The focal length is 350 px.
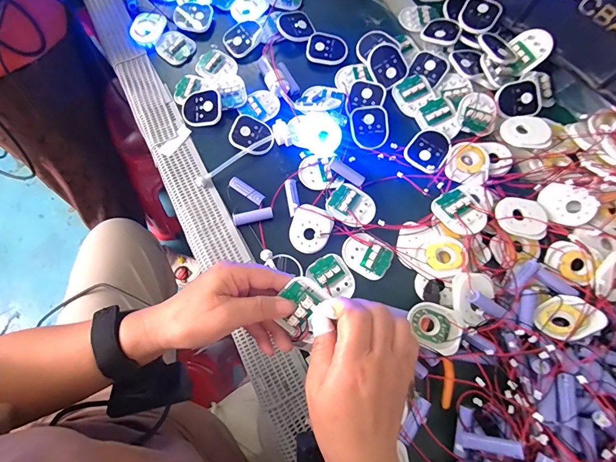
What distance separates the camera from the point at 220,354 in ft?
2.38

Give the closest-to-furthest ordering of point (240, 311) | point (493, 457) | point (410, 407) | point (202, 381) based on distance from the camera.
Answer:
1. point (240, 311)
2. point (493, 457)
3. point (410, 407)
4. point (202, 381)

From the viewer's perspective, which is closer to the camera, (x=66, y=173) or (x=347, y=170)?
(x=347, y=170)

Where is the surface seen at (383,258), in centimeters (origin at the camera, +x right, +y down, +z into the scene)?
(8.9, 3.3, 43.6)

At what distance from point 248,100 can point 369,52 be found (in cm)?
18.1

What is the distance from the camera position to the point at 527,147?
485 millimetres

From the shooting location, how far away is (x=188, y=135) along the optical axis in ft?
1.53

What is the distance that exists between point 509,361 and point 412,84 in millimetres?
364

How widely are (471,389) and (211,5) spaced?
62.0cm

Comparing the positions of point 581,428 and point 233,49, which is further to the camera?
point 233,49

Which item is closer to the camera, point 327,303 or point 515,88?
point 327,303

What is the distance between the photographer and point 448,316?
1.323ft

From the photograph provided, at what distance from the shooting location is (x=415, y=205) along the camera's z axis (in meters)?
0.47

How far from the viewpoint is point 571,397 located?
369 millimetres

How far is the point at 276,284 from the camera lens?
295 millimetres

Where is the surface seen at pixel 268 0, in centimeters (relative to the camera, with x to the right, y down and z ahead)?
(-6.3, -35.6, 53.3)

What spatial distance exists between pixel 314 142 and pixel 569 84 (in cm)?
36.6

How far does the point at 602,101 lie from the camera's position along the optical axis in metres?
0.53

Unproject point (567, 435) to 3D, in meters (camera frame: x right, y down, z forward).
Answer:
(0.246, 0.197, 0.366)

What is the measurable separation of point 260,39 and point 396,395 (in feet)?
1.62

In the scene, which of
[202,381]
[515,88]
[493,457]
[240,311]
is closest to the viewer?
[240,311]

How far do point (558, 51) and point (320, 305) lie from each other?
50.4cm

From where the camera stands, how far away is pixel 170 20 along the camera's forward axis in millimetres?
508
